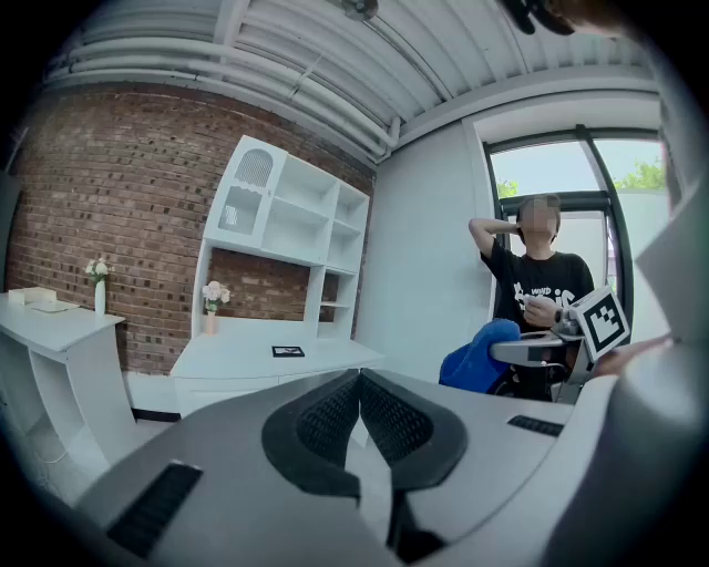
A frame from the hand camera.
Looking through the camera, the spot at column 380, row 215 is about 166 cm away.
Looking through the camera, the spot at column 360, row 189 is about 168 cm away.
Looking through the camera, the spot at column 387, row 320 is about 143 cm away.
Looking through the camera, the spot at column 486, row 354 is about 21 cm away.
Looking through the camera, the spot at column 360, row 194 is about 127 cm away.
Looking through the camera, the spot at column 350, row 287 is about 130 cm away.
